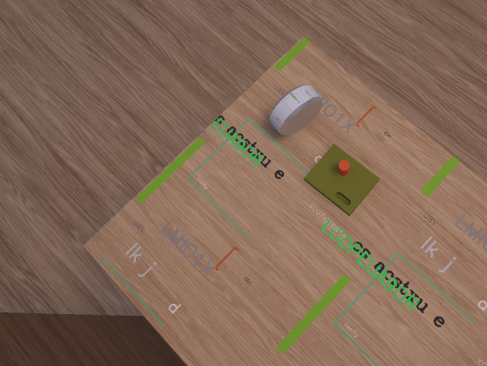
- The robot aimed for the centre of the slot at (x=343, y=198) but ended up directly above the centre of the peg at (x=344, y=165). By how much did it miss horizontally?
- 2 inches
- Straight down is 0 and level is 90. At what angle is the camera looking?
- 17°
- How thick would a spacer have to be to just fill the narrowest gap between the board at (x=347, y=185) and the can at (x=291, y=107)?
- 2 inches
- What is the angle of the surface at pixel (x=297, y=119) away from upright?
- 1°
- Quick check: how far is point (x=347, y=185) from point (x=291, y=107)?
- 6 inches
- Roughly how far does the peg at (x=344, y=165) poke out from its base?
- 1 inch
